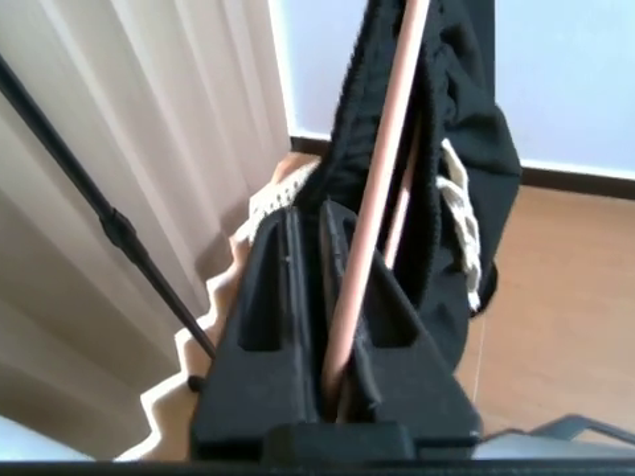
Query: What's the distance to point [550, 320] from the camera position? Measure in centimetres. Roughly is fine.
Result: 125
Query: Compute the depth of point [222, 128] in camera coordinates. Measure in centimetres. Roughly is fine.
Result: 126
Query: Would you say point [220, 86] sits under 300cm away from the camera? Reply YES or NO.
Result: YES.
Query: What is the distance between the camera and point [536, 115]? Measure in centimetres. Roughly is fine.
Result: 140
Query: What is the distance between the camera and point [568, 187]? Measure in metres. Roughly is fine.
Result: 1.52
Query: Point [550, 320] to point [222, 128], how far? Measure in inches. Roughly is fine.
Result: 42
